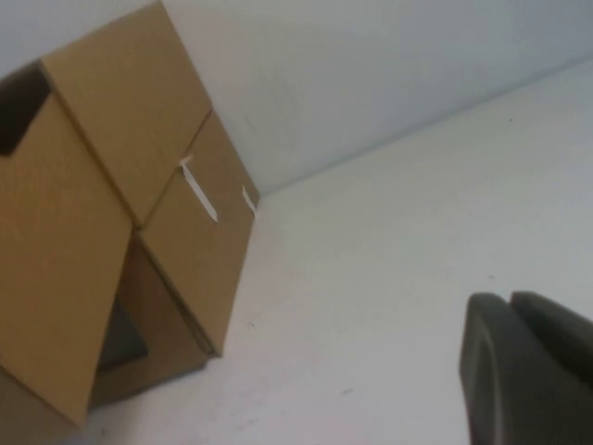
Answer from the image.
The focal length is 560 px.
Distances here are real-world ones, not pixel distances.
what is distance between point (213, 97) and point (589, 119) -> 0.450 m
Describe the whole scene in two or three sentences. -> A brown cardboard box with its flaps open stands at the left on a plain, whitish surface. The view is tilted, with a pale grey area behind the surface. A dark, blurry part, probably of the gripper, pokes in at the lower right.
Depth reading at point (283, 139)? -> About 0.783 m.
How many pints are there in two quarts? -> There are four pints in two quarts.
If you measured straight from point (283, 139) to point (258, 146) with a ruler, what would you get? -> The distance is about 0.037 m.
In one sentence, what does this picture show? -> An open cardboard box sits on a pale surface, with a dark gripper part visible in the lower right corner.
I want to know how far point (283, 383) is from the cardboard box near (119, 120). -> My estimate is 0.264 m.
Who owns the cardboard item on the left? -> The photo can't tell us that.
